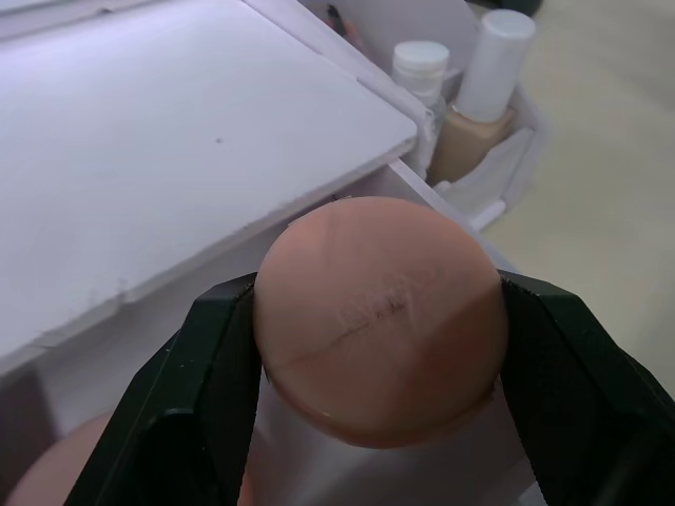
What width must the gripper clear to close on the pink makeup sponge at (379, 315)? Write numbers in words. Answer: Fifty millimetres.
